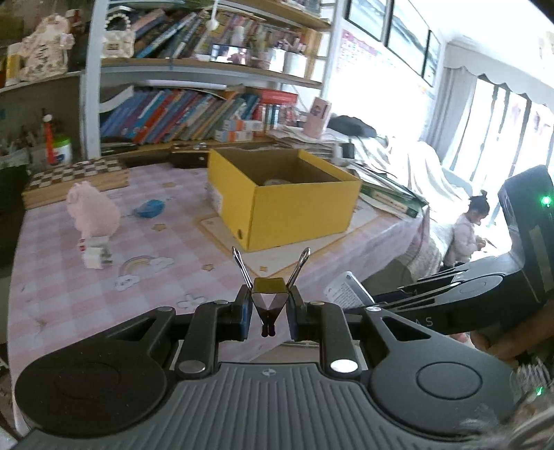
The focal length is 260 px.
[request] Which of the black binder clip or the child could be slid right, as the camera sees it, without getting any closer to the other?
[reply] the child
[request] Which way should I slide the picture under the crop box to centre the child, left or right?
[reply] left
[request] A graduated filter darkens the photo progressively toward its bottom edge. Which of the black binder clip or the pink plush pig gets darkened more?
[reply] the black binder clip
[request] In the camera image, which way does the gripper travel when it goes straight from the pink plush pig over to the black binder clip: right or left?
[reply] right
[request] If both were identical tools, which would look larger to this wrist camera, the white charger plug or the black binder clip?
[reply] the black binder clip
[request] With focus locked on the child, does the black binder clip sit in front of the focus or behind the focus?
[reply] in front of the focus
